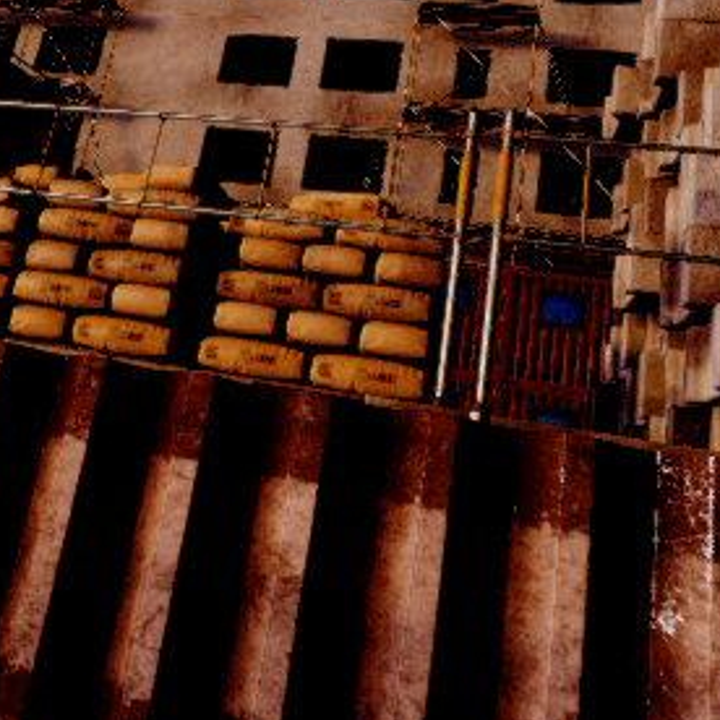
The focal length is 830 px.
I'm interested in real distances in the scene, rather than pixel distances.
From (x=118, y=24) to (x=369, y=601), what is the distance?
32362mm

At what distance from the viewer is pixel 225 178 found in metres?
34.3

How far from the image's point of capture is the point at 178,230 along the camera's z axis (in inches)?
185

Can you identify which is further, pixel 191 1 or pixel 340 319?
pixel 191 1

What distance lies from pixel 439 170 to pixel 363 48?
6.73 meters

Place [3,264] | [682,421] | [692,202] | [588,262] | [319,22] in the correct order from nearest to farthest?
[692,202]
[682,421]
[3,264]
[588,262]
[319,22]

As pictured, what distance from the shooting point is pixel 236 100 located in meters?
29.9

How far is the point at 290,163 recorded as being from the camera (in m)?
29.3

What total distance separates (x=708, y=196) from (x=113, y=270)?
3155mm

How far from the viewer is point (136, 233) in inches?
186

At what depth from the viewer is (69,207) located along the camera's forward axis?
15.8 feet

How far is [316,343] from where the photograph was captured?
4.60 meters

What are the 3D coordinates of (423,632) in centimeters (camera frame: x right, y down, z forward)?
(21, 95, 329)

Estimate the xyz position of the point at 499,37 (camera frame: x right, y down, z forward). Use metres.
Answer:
(4.98, -11.62, 29.18)

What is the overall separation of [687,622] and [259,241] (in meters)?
2.77

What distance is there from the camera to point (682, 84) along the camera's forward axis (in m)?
4.82

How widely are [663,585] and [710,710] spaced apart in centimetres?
39

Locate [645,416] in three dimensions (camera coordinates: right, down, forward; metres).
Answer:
(1.63, 0.27, 5.22)

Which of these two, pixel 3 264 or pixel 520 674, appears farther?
pixel 3 264

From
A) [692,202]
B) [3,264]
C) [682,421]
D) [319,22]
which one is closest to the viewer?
[692,202]

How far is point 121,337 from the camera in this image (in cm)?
464

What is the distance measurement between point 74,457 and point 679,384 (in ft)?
11.0
